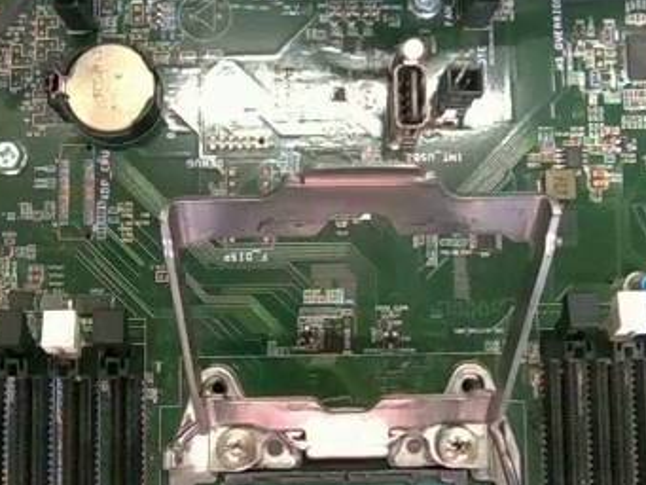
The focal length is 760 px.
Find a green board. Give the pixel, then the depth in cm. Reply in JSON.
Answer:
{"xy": [269, 309], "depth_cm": 16.5}

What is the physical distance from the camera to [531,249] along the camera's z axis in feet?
0.56

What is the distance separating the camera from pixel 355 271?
167mm

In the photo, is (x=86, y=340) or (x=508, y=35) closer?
(x=86, y=340)

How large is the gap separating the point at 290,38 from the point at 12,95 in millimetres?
65

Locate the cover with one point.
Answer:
(353, 209)

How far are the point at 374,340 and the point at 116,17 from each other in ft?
0.31

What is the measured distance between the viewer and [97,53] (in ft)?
0.55

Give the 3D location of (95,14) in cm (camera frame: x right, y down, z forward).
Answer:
(-5.2, -5.2, 17.4)

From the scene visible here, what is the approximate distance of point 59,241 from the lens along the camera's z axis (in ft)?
0.55

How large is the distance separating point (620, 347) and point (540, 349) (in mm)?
16

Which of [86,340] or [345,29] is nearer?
[86,340]

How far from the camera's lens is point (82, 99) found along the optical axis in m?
0.17

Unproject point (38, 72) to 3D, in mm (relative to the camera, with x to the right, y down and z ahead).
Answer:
(-65, -39, 172)

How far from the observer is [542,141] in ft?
0.57

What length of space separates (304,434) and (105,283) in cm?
5.5

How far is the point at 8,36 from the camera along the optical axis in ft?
0.57

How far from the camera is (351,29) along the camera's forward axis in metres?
0.18

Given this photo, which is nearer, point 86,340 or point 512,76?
point 86,340
